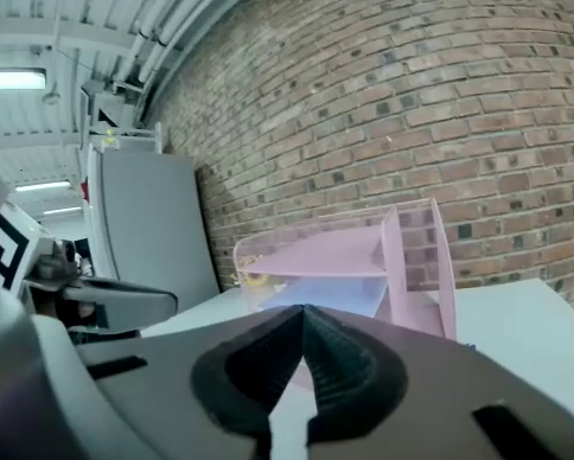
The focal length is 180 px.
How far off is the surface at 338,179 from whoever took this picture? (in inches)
22.2
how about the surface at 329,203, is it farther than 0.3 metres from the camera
yep
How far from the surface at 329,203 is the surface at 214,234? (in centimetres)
74.6
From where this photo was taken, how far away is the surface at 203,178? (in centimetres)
101.7
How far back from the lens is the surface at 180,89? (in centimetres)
107.9
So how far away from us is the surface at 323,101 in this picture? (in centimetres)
53.1
